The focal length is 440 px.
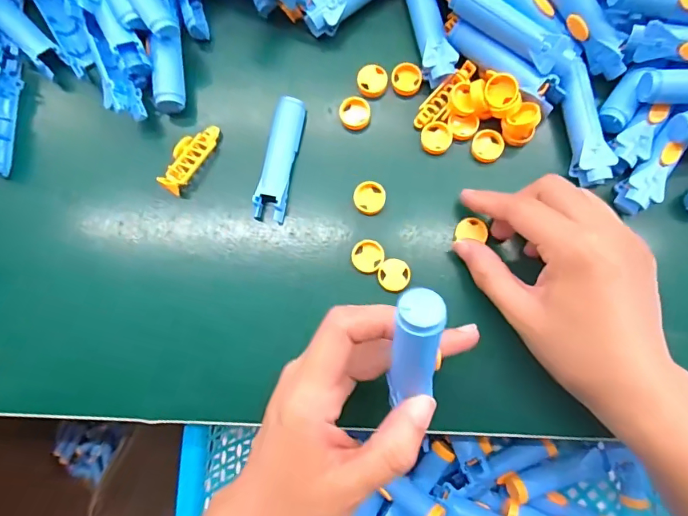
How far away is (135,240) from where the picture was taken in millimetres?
330

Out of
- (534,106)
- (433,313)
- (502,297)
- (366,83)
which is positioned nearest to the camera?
(433,313)

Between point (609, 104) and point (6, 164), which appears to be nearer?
point (609, 104)

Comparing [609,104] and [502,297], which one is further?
[609,104]

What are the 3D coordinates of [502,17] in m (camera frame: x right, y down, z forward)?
(0.091, -0.137, 0.247)

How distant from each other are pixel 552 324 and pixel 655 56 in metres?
0.174

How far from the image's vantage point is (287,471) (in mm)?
186

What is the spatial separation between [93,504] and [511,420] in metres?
0.509

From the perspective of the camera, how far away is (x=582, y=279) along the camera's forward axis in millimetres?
194

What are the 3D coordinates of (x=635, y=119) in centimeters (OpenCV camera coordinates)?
(17.6, -8.3, 25.4)

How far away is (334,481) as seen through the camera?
0.182 metres

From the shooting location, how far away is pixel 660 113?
9.77 inches

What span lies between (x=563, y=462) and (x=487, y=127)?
0.253 meters

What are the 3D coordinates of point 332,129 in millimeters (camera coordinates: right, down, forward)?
(-7, -83, 291)

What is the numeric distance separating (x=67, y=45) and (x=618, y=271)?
354 mm

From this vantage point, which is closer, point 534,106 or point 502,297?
point 502,297

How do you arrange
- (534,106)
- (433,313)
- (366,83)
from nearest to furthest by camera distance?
1. (433,313)
2. (534,106)
3. (366,83)

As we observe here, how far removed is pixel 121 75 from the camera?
28.4 cm

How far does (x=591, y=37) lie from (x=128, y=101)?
0.284 meters

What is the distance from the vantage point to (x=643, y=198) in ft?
0.799

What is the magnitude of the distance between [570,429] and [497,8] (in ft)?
0.798

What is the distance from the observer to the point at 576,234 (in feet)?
0.656

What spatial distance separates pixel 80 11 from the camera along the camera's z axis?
0.938 ft
